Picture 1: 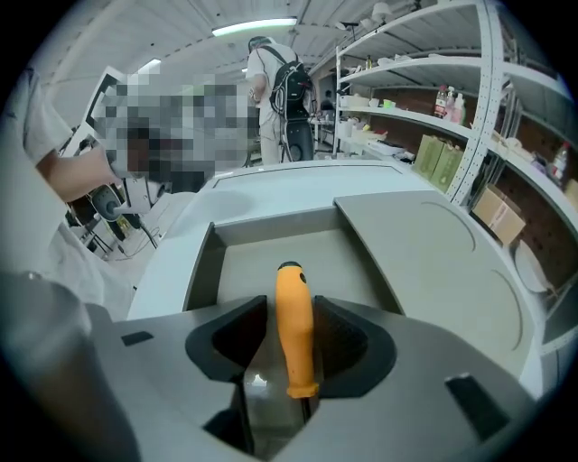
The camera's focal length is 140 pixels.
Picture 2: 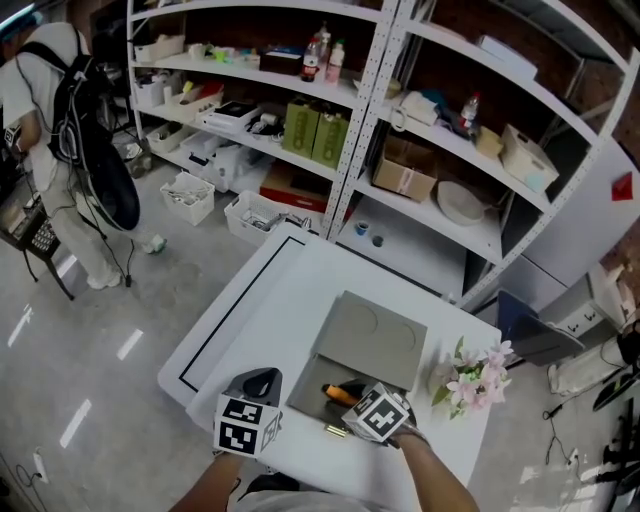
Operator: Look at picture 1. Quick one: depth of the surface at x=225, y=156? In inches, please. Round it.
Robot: 5 inches
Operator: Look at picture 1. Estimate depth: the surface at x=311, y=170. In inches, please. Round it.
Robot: 13 inches
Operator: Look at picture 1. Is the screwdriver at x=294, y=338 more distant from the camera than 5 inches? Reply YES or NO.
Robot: NO
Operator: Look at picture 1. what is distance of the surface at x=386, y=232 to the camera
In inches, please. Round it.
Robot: 4 inches
